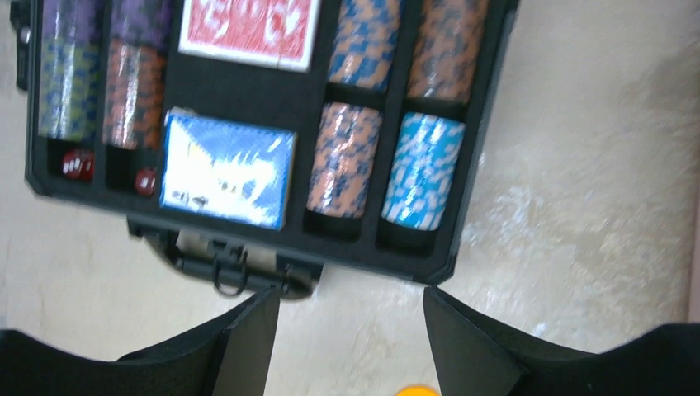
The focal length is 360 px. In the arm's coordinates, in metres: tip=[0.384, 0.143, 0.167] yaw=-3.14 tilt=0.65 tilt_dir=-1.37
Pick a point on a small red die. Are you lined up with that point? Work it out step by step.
Small red die: pixel (78, 160)
Going straight down, the gripper lands at: (373, 240)
Error right in the image ≈ -0.230 m
Error up in the image ≈ 0.056 m
Image right, in the arm's axes = (cos(yaw), sin(yaw)) = (cos(-3.14), sin(-3.14)) = (-1.000, -0.002)
Image up, in the arm's axes = (-sin(yaw), cos(yaw)) = (0.002, -1.000)
Move = error right × image right + error up × image up = -0.230 × (-1.000, -0.002) + 0.056 × (0.002, -1.000) = (0.230, -0.056) m
Target = tip + move = (0.384, 0.143) + (0.230, -0.056) = (0.614, 0.087) m
Length of the move = √(0.230² + (-0.056)²) = 0.237 m
Lined up (within 0.02 m)? 0.237 ≥ 0.02, so no
